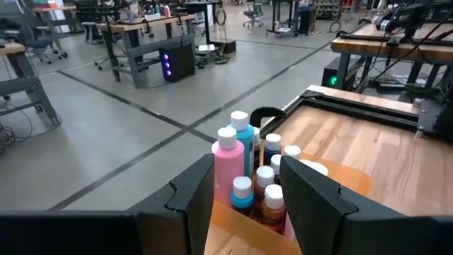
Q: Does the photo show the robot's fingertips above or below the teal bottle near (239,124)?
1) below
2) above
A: 1
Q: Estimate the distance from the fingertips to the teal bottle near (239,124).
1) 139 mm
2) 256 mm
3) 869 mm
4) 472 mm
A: 2
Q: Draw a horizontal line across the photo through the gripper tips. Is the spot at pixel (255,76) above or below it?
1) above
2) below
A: 1
